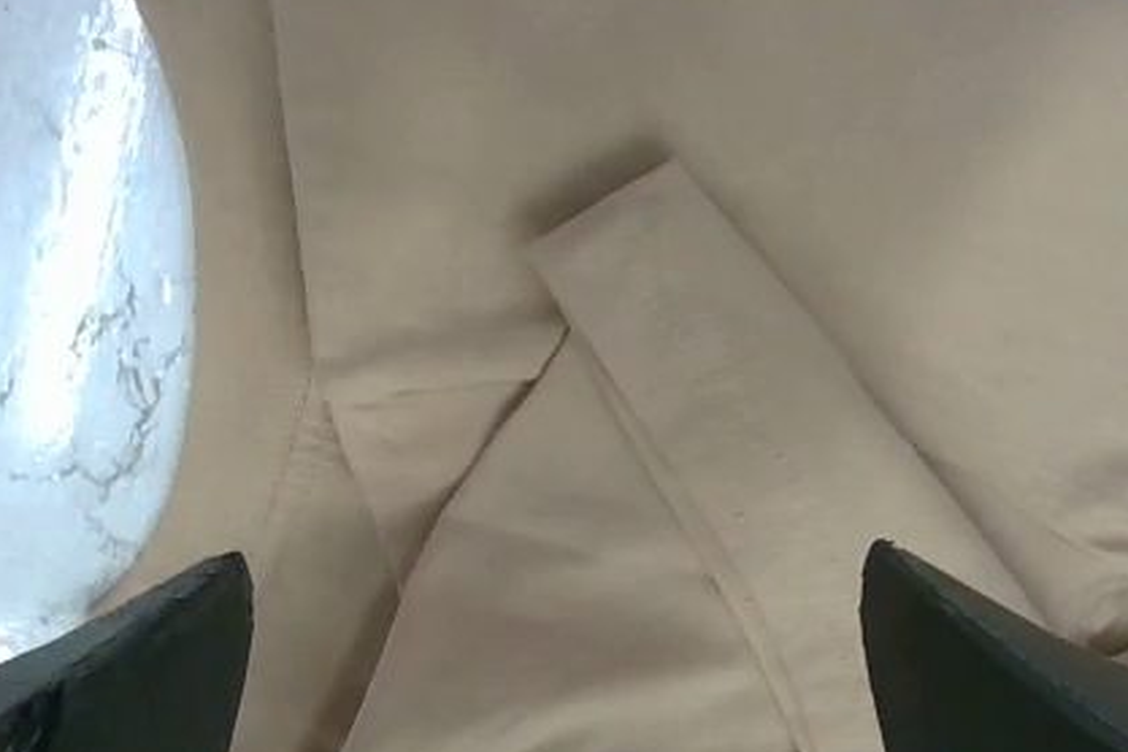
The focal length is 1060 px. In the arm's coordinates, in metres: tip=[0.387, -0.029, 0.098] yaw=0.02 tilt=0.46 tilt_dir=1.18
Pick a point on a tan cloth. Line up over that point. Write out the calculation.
Tan cloth: pixel (972, 266)
Going straight down, the gripper lands at: (478, 360)
Error right in the image ≈ 0.112 m
Error up in the image ≈ 0.014 m
Image right, in the arm's axes = (cos(yaw), sin(yaw)) = (cos(0.02), sin(0.02)) = (1.000, 0.020)
Image up, in the arm's axes = (-sin(yaw), cos(yaw)) = (-0.020, 1.000)
Move = error right · image right + error up · image up = 0.112 · (1.000, 0.020) + 0.014 · (-0.020, 1.000) = (0.112, 0.016) m
New position = tip + move = (0.387, -0.029) + (0.112, 0.016) = (0.499, -0.013) m
Length of the move = √(0.112² + 0.016²) = 0.113 m
Lined up before moving (within 0.02 m)? 0.113 ≥ 0.02, so no
